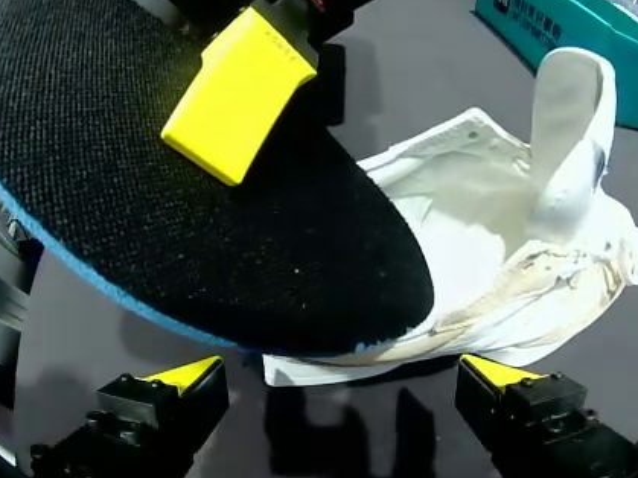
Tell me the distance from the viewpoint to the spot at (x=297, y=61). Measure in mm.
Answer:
74
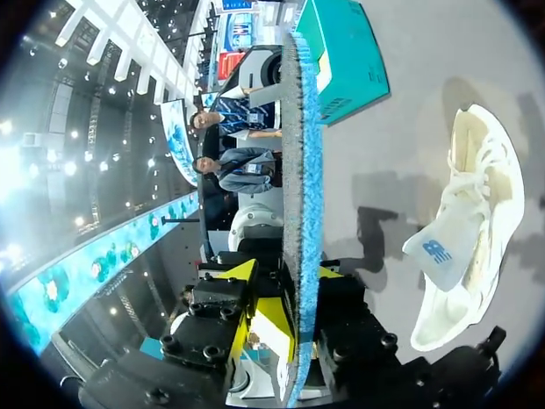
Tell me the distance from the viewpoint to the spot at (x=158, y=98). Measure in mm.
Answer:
5023
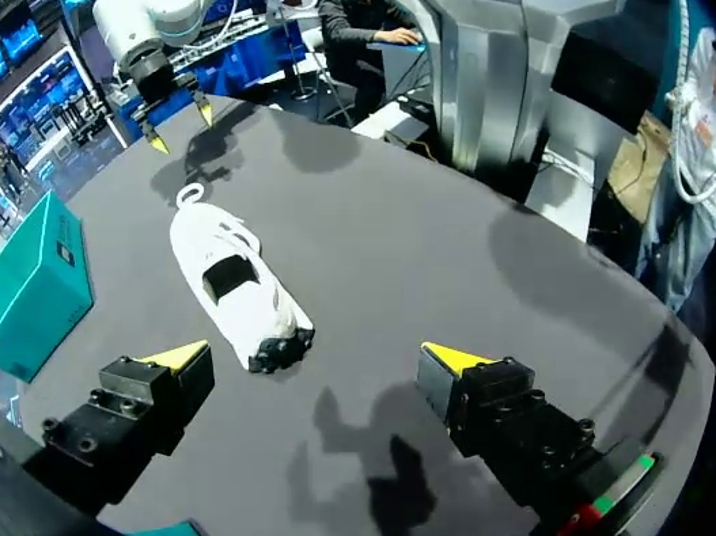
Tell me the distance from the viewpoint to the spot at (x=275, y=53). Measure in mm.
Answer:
2167
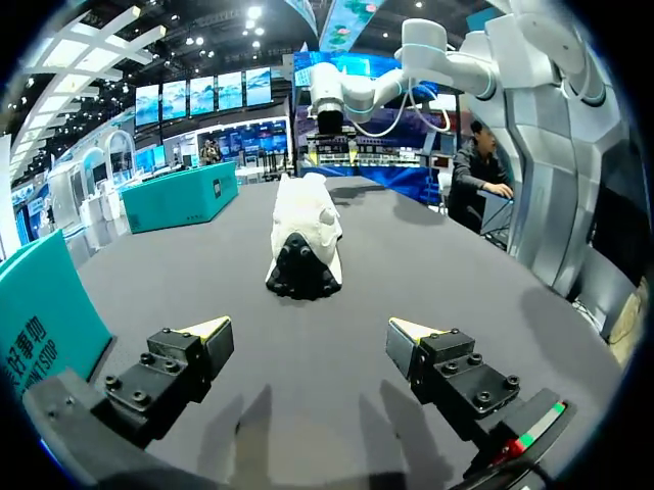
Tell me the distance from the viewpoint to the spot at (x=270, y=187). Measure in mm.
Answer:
928
